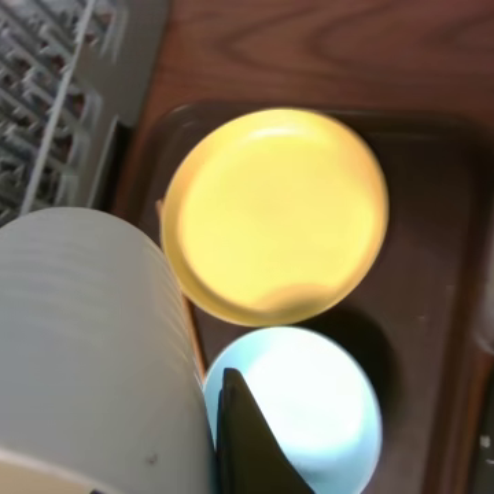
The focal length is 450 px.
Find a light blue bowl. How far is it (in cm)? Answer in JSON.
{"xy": [306, 379], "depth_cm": 32.6}
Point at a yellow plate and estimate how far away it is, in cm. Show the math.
Location: (276, 212)
Opposite edges: (228, 122), (322, 310)
Apparent size = √((322 − 228)² + (310 − 122)²) = 210 px
Physical size ≈ 18.3 cm
Distance = focal length × physical size / apparent size = 450 × 18.3 / 210 = 39.2 cm
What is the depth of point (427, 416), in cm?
30.0
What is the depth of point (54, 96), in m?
0.493
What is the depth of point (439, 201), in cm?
33.4
